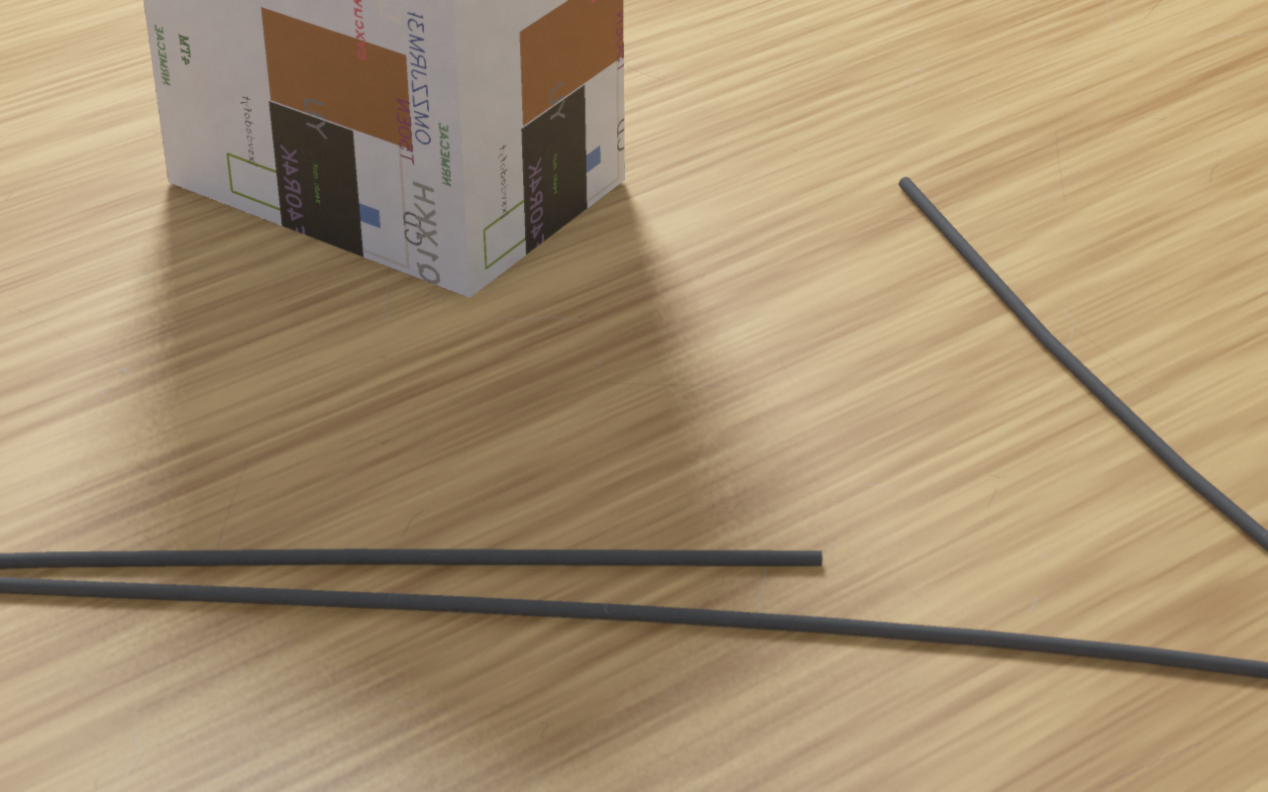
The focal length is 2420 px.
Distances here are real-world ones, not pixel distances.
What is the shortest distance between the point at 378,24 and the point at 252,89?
0.154 feet

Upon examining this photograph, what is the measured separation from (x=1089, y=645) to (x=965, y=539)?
0.039 m

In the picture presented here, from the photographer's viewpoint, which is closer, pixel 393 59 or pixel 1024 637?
pixel 1024 637

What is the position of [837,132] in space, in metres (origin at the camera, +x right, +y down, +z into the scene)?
(0.050, -0.064, 0.592)

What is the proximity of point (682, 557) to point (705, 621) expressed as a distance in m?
0.018

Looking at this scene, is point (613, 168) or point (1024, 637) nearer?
point (1024, 637)

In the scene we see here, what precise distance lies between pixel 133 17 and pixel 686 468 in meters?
0.244

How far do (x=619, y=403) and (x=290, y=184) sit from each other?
10.1cm

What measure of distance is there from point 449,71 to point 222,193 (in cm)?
8.7

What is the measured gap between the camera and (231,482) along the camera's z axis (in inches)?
18.89

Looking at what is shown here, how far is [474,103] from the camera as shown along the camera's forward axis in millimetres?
508

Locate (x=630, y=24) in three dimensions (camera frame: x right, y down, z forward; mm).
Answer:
(-1, -98, 638)

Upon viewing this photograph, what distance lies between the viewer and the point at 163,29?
54.5 centimetres

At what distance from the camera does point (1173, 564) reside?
1.502ft

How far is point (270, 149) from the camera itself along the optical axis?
21.46 inches

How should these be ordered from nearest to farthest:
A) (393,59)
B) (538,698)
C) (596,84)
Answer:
1. (538,698)
2. (393,59)
3. (596,84)

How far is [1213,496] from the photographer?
47.1 centimetres

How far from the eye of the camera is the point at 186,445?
1.607ft

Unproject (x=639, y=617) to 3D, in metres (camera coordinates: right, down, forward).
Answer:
(0.001, 0.041, 0.444)

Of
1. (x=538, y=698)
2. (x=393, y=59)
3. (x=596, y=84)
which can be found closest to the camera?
(x=538, y=698)

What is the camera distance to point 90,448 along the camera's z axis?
489 millimetres

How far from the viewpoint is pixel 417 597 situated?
0.447m

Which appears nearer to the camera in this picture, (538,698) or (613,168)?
(538,698)
